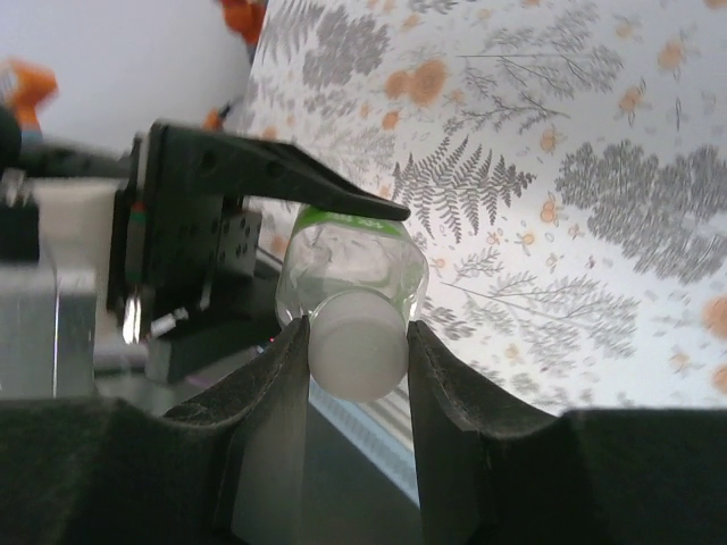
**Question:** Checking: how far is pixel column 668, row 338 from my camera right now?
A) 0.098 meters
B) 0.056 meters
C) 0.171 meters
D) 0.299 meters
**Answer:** D

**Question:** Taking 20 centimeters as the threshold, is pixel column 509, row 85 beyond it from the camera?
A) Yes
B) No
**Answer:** A

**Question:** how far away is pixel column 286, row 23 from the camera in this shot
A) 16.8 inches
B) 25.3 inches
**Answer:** B

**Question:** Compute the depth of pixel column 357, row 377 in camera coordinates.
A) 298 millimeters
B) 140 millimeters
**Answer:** B

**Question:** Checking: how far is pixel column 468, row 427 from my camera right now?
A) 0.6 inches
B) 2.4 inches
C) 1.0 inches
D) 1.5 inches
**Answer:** B

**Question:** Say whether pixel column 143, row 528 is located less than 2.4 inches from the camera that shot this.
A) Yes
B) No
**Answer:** A

